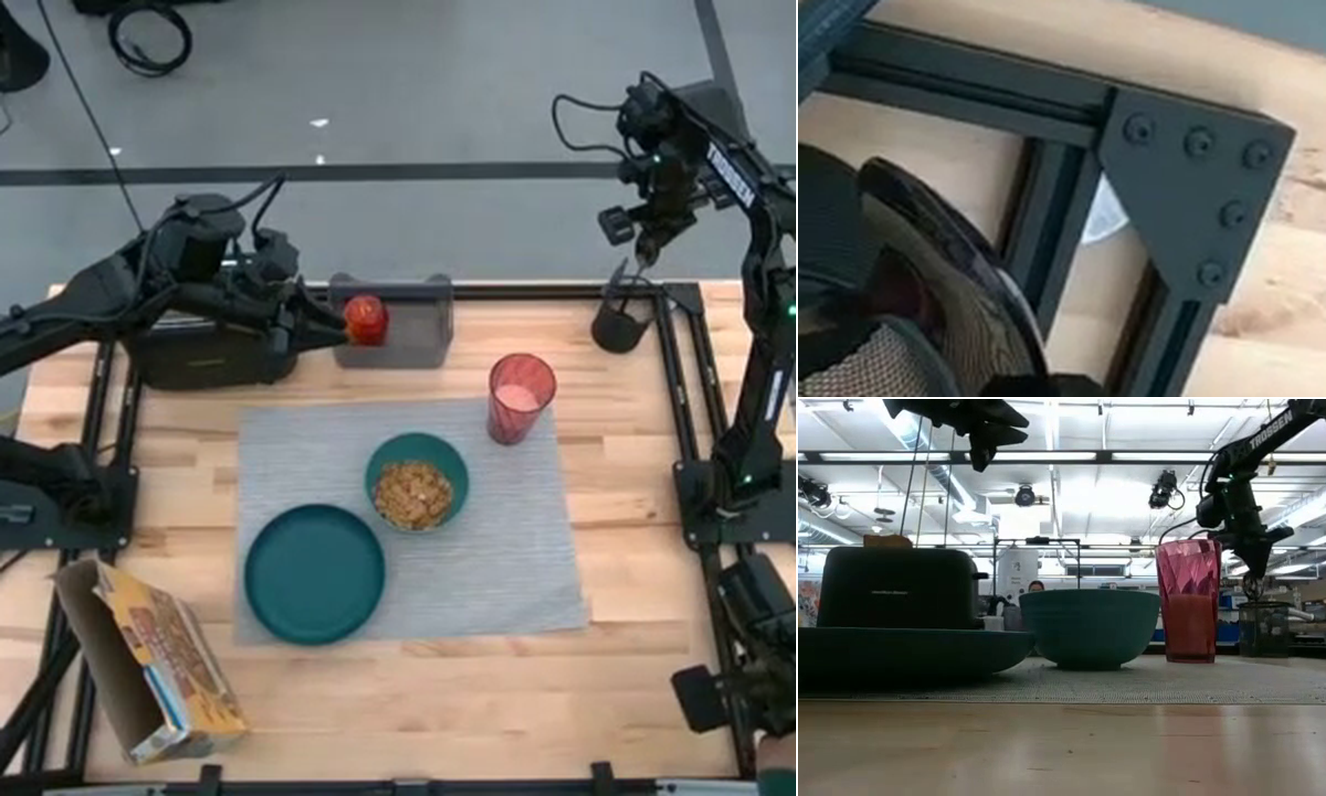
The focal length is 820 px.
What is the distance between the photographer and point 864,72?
23.2 cm

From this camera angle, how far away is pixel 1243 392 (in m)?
0.33

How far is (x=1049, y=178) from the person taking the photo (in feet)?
0.87

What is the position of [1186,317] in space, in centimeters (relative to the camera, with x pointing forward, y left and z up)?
(29.7, -4.3, -4.3)

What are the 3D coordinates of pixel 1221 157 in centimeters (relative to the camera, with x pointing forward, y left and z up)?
(26.9, -4.9, 1.2)

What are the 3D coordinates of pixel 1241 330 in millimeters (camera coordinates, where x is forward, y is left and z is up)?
(318, -67, -50)

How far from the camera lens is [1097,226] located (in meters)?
0.27

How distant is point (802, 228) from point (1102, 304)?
0.451 ft

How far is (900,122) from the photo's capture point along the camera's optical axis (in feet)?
0.85

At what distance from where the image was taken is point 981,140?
26.9 centimetres

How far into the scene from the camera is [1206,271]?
10.92 inches

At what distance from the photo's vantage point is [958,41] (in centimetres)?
24.7

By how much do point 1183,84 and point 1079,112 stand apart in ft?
0.14

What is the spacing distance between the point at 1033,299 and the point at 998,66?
82 millimetres

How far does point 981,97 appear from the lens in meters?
0.25

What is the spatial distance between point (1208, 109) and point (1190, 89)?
0.066 ft
